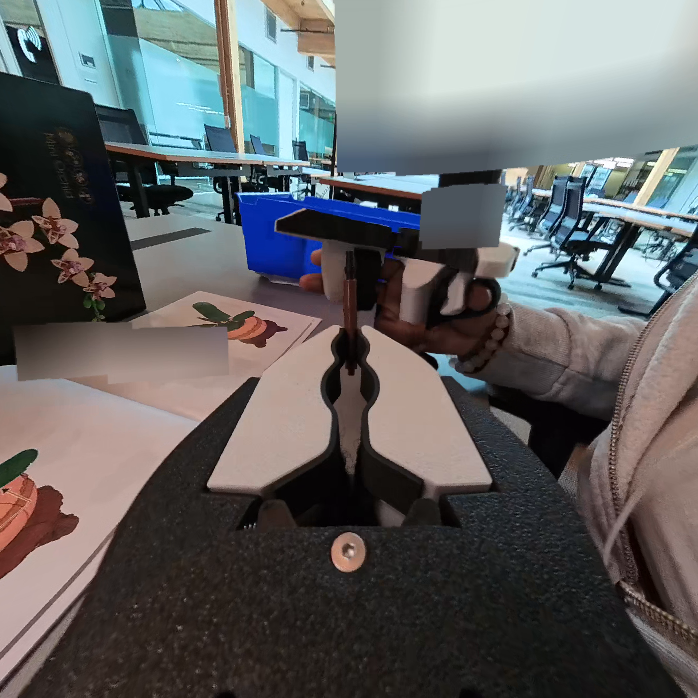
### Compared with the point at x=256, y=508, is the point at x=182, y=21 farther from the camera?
yep

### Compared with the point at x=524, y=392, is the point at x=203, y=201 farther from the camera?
yep

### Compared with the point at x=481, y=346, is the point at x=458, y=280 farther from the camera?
nope

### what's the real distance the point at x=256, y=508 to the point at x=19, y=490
19 cm

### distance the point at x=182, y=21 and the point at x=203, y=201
225 cm

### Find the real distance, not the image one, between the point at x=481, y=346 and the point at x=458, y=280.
10 cm

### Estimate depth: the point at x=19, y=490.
16 cm

